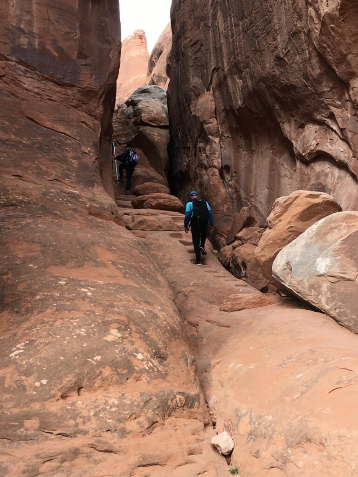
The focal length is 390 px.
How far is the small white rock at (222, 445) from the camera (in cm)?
385.7
